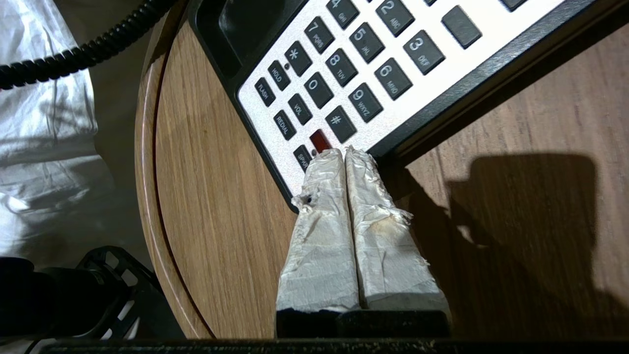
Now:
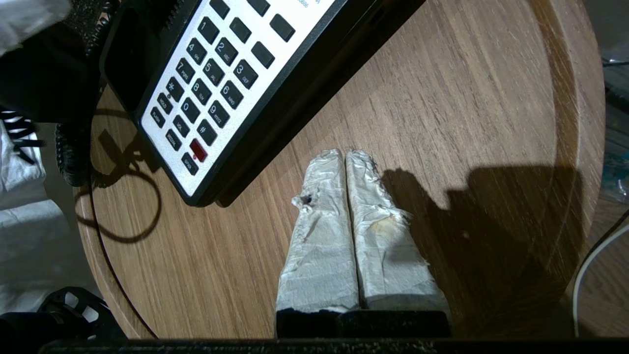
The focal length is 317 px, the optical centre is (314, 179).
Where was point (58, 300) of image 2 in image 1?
[99, 258]
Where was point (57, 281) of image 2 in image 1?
[98, 238]
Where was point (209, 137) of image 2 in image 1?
[344, 132]
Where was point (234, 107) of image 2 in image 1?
[393, 97]
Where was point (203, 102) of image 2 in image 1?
[342, 83]
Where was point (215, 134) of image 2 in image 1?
[354, 130]
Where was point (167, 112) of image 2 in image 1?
[281, 87]
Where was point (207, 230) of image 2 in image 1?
hidden
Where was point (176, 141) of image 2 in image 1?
[289, 128]
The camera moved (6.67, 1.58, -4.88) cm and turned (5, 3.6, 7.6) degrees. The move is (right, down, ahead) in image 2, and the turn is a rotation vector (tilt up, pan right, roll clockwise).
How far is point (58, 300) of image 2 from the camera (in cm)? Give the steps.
Match in image 1: (99, 258)
Lens distortion: small
With the camera's turn undone = (99, 258) rotated by (-5, -3.6, -7.6) degrees = (77, 324)
Shift in y = 324 - 300 = 24 px
Pixels from centre = 324 - 179 = 145 px
Depth = (focal length * move down - pixels from centre * move ahead) / shift = (317 * 1.58 - 145 * (-4.88)) / 24 = (500.86 - (-707.6)) / 24 = 1208.46 / 24 = 50.4 cm
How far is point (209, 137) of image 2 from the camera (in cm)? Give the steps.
Match in image 1: (344, 132)
Lens distortion: small
With the camera's turn undone = (344, 132) rotated by (-5, -3.6, -7.6) degrees = (319, 158)
Shift in x = 319 - 209 = 110 px
Pixels from centre = 319 - 314 = 5 px
Depth = (focal length * move right - pixels from centre * move ahead) / shift = (317 * 6.67 - 5 * (-4.88)) / 110 = (2114.39 - (-24.4)) / 110 = 2138.79 / 110 = 19.4 cm
